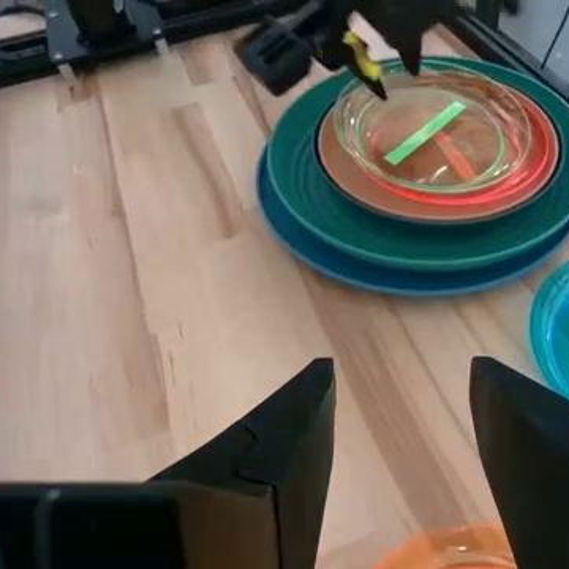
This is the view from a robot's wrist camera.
Query: Work out how far left or right the orange plate at (482, 204) is from the claw.
Result: 74 millimeters to the right.
Query: How much approach distance remains between the fingertips and the teal plate at (388, 242)?
Result: 246 millimeters.
Query: How much reach is still needed along the approach axis to get level with the orange plate at (482, 204)?
Result: 258 millimeters.
